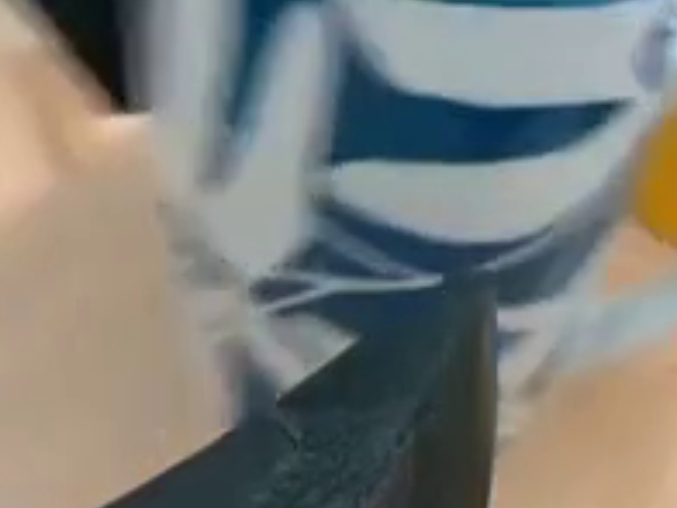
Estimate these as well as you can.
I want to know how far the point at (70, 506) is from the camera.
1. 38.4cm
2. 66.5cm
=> 1
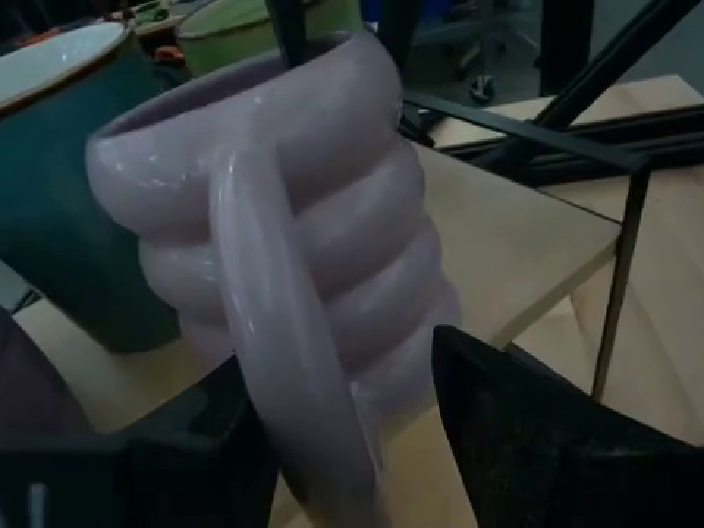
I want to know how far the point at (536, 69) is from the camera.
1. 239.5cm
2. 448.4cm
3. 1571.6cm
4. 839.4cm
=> 1
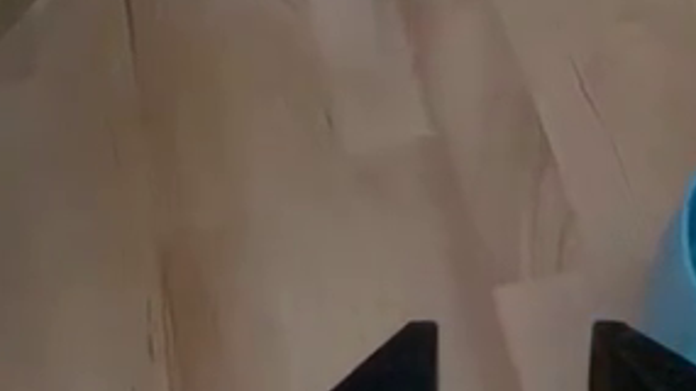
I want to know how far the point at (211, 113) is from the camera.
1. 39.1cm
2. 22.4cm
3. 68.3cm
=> 1
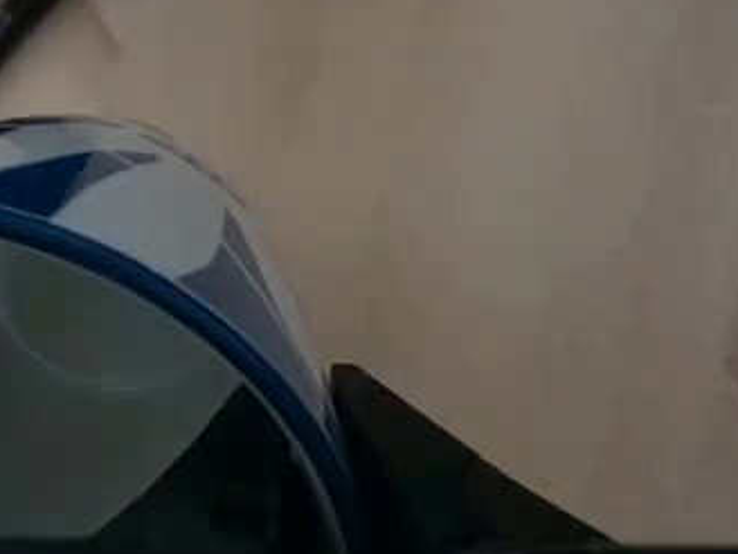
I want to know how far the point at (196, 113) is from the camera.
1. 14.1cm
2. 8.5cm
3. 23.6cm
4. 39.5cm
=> 4
